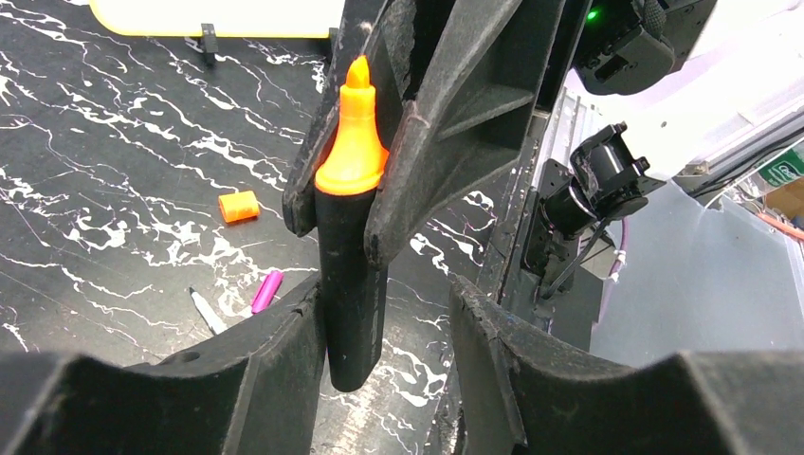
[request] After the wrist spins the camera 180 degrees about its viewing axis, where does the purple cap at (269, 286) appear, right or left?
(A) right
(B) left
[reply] A
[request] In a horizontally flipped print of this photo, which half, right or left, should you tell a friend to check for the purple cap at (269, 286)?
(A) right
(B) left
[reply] A
